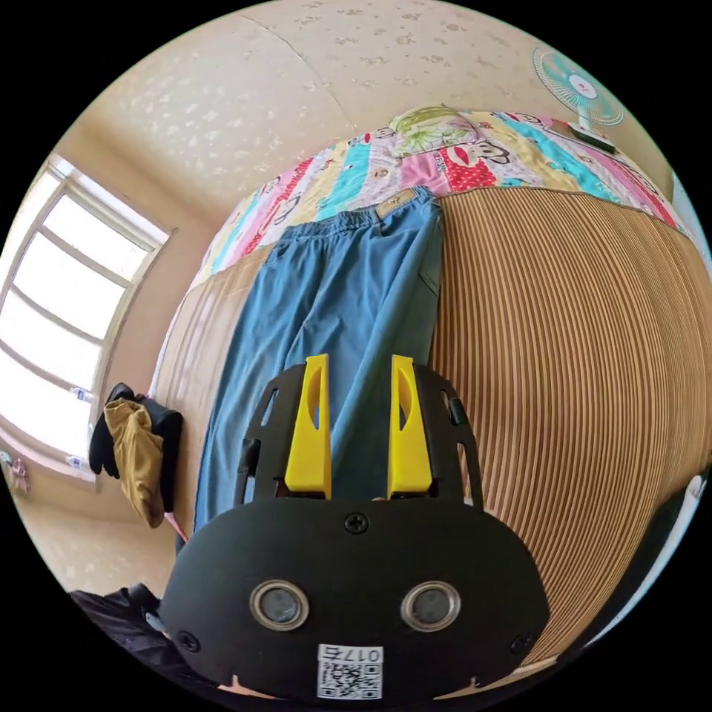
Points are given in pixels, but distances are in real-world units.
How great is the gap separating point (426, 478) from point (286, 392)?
68 mm

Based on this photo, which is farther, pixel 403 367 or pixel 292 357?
pixel 292 357

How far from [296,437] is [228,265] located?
73.2 centimetres

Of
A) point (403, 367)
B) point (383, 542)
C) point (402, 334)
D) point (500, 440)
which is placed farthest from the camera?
point (402, 334)

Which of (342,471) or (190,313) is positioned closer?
(342,471)

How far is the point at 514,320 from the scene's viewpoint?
0.172 m

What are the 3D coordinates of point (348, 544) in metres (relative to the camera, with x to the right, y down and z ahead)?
(-0.002, 0.044, 0.040)

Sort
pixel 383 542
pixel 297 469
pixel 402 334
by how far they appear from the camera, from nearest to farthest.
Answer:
1. pixel 383 542
2. pixel 297 469
3. pixel 402 334

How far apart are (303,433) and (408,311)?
0.606ft

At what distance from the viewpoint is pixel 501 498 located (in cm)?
13.1

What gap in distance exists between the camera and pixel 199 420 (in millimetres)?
369

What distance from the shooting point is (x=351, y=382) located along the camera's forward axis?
231 millimetres

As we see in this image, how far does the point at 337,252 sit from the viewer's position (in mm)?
302

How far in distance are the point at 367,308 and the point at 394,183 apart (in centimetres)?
34.7

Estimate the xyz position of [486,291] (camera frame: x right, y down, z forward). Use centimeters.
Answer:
(14.4, -8.1, 19.6)

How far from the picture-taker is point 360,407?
205 mm

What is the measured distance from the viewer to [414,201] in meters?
0.269

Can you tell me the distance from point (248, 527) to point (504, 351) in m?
0.221

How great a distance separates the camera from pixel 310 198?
18.98 inches

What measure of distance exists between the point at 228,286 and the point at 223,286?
46mm

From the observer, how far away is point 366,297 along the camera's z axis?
0.858 feet

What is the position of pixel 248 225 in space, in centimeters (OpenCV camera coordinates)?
(-44.0, -56.5, 66.7)
